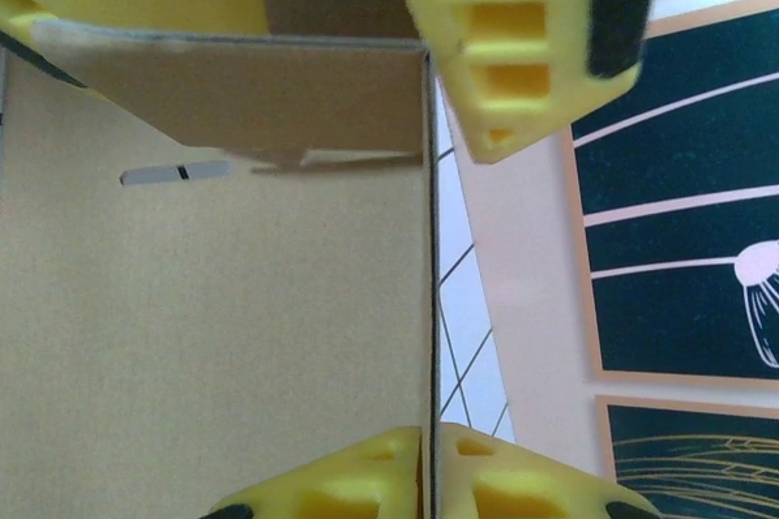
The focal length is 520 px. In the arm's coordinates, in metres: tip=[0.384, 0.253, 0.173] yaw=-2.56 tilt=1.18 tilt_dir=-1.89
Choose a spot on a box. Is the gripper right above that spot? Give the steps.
Box: pixel (206, 334)
Where the gripper would land: (26, 410)
Error right in the image: about 0.018 m
Error up in the image: about 0.022 m
Image right, in the arm's axes = (cos(yaw), sin(yaw)) = (cos(-2.56), sin(-2.56)) = (-0.836, -0.549)
Image up, in the arm's axes = (-sin(yaw), cos(yaw)) = (0.549, -0.836)
Move = error right * image right + error up * image up = 0.018 * (-0.836, -0.549) + 0.022 * (0.549, -0.836) = (-0.003, -0.028) m
New position = tip + move = (0.384, 0.253) + (-0.003, -0.028) = (0.381, 0.225) m
Length of the move = sqrt((-0.003)^2 + (-0.028)^2) = 0.028 m
Lined up (within 0.02 m)? 0.028 >= 0.02, so no
